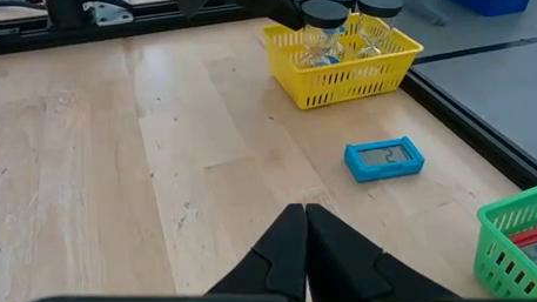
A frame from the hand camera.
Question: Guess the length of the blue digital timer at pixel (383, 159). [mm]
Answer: 66 mm.

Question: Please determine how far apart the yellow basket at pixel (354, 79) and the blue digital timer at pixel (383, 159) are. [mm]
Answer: 108 mm.

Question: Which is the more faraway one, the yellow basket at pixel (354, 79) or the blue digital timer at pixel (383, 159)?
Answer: The yellow basket.

